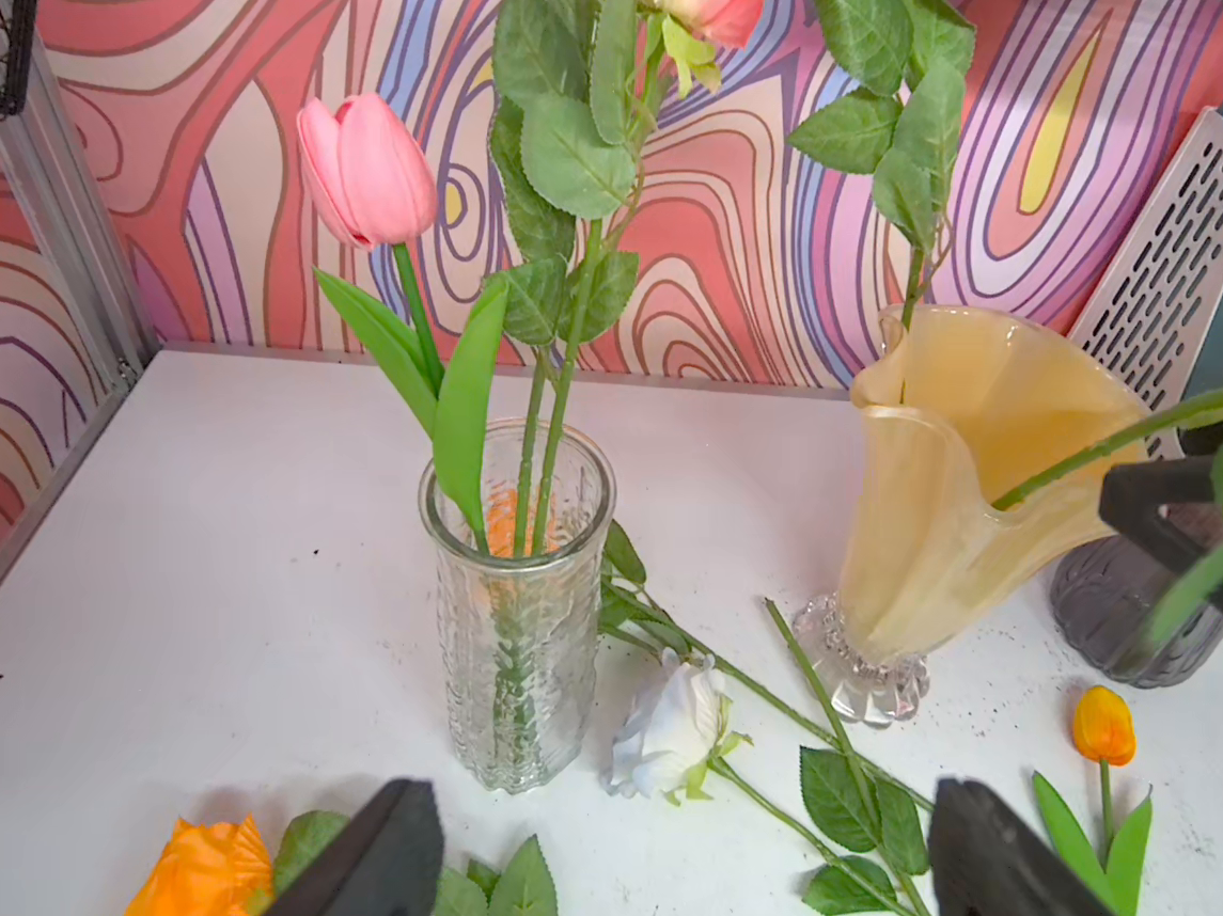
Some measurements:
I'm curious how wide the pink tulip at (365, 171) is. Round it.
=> 0.04 m or so.
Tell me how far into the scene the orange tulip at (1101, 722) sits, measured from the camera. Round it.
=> Maybe 0.45 m.
